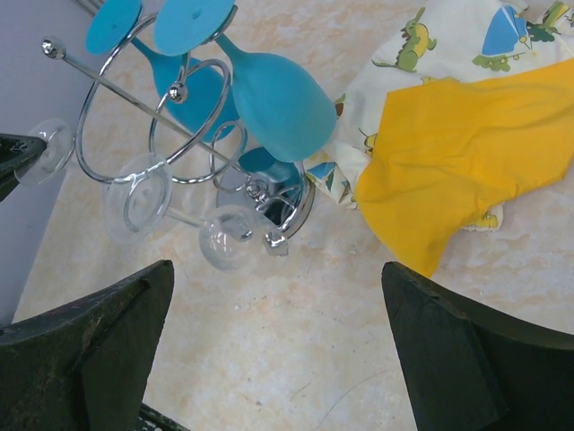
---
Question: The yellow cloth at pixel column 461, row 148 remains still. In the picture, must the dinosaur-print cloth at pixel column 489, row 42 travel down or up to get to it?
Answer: down

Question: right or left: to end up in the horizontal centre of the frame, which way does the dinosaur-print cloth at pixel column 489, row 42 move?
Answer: left

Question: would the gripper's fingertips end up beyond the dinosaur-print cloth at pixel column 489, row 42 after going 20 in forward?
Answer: yes

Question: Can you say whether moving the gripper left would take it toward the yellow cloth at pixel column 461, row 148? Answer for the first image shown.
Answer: no

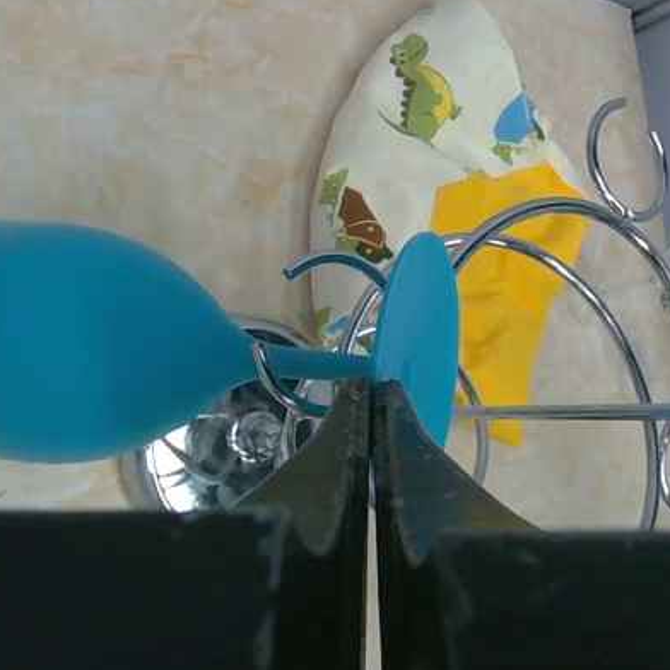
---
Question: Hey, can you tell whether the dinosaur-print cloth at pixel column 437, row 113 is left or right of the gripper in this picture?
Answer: right

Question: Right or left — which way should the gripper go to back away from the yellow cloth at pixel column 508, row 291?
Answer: left

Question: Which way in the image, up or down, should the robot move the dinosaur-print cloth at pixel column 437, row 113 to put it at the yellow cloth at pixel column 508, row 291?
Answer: down

